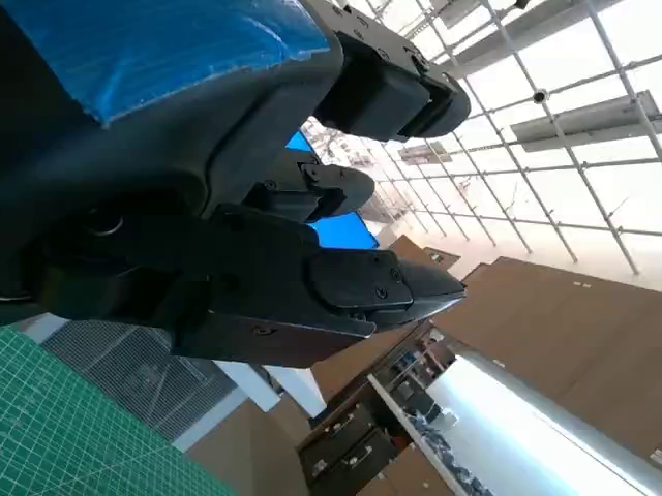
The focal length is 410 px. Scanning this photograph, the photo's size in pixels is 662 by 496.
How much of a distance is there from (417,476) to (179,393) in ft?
4.315

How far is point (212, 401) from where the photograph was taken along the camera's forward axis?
4.063 ft

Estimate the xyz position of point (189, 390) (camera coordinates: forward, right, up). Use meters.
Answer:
(1.222, -0.423, -0.422)

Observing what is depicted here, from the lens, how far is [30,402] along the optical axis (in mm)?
309

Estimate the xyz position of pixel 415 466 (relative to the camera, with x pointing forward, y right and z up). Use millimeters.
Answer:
(1986, 422, -1065)

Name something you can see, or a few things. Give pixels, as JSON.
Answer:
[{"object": "mat", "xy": [63, 435]}]

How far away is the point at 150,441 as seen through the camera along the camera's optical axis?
1.340 feet

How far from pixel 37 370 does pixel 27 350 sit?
21 mm

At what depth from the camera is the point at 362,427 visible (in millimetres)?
2417

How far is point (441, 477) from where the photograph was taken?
187.3 centimetres

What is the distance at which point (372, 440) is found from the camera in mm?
2300

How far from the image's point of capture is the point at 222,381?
1.249 metres

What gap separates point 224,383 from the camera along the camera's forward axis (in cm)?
125.1
